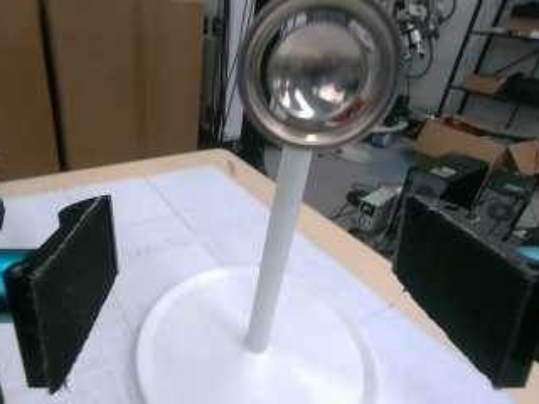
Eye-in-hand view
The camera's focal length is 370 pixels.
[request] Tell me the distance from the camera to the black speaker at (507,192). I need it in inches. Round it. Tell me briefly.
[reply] Maybe 53 inches.
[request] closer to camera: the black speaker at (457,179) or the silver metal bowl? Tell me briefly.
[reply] The silver metal bowl is the nearer one.
